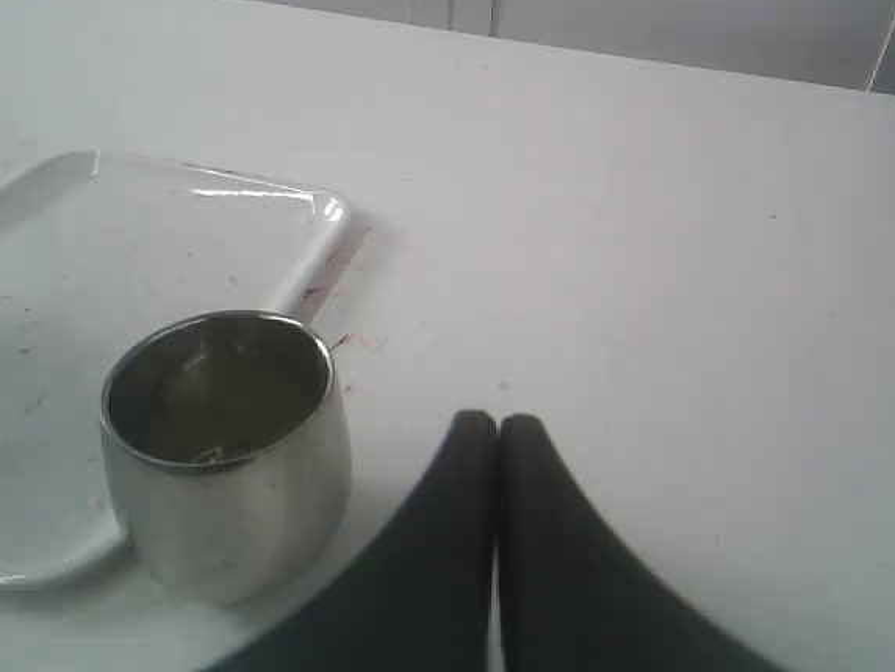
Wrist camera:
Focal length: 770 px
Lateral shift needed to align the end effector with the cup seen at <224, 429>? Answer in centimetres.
10.0 centimetres to the left

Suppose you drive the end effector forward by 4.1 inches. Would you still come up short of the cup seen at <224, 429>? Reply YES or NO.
YES

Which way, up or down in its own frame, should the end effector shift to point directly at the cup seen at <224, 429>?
down

